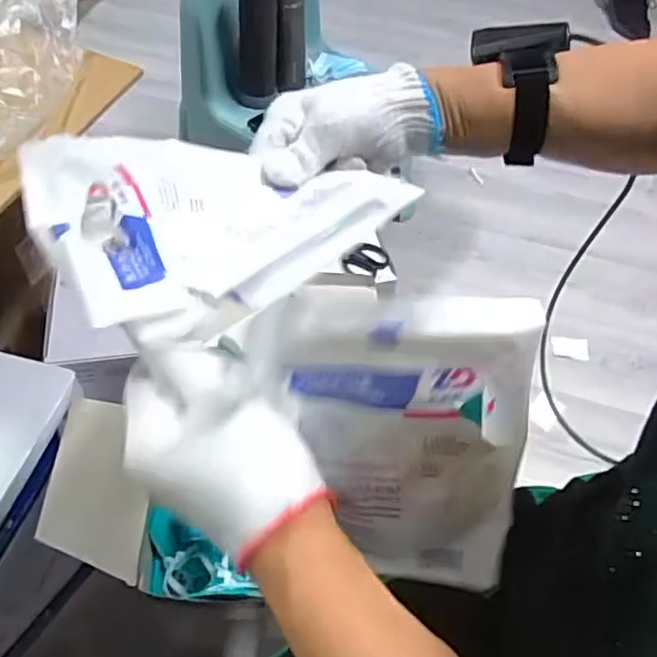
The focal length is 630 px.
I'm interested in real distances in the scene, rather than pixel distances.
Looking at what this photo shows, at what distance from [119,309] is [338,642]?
6.76 inches

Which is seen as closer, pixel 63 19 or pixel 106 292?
pixel 106 292

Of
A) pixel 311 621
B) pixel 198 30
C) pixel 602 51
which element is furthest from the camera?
pixel 198 30

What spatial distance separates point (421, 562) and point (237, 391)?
0.15 metres

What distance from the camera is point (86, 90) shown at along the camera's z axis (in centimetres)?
74.8

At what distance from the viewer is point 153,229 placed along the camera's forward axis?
1.105 ft

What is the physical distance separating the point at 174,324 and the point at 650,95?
336 millimetres

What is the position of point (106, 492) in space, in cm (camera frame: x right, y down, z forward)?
(-22.9, 16.9, 64.4)

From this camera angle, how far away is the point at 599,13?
2412 millimetres

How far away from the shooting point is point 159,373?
0.30 m

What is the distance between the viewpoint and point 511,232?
5.301ft

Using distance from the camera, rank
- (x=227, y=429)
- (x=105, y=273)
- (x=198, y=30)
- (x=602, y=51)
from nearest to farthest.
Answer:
(x=227, y=429) < (x=105, y=273) < (x=602, y=51) < (x=198, y=30)

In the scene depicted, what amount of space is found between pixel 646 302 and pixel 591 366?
23.5 centimetres

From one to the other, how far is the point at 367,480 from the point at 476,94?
28.3cm

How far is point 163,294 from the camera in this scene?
0.31 meters

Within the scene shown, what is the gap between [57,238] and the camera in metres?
0.31

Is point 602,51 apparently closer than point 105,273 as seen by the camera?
No

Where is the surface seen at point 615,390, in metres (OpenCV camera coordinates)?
(0.556, 0.120, 1.209)

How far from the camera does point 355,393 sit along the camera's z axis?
0.28 meters

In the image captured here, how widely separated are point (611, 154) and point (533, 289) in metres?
1.00

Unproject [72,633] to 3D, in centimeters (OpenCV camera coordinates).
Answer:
(-35.0, 41.8, 85.7)

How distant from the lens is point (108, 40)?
1990 millimetres
